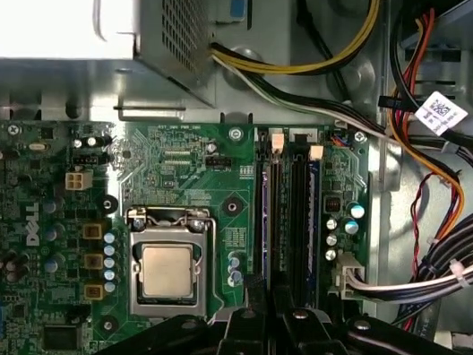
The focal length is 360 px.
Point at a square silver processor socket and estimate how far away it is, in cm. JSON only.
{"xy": [167, 275], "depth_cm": 20.8}
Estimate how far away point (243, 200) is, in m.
0.211
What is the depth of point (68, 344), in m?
0.214
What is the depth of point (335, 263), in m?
0.201
